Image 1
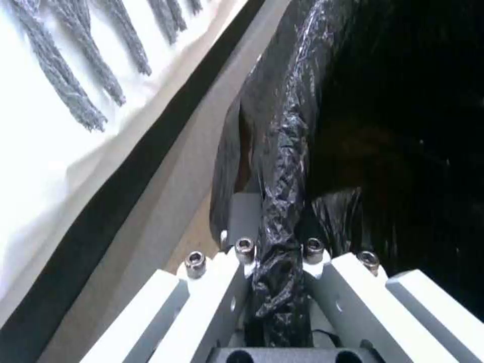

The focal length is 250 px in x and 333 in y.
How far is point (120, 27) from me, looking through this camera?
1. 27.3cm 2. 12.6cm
1

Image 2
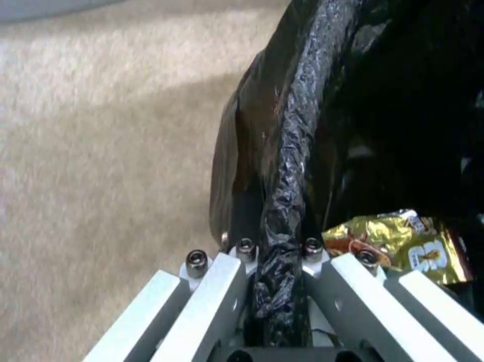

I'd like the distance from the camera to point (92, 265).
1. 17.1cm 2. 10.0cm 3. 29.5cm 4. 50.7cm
3

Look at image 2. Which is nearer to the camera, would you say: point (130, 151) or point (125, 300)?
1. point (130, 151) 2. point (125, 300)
2

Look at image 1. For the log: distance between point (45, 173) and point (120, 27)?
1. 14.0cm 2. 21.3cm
1

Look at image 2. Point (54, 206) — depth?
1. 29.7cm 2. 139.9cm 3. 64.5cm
1

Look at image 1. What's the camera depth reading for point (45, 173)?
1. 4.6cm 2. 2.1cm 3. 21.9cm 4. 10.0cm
3

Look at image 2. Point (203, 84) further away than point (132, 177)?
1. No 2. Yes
2

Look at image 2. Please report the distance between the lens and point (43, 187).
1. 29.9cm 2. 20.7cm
1

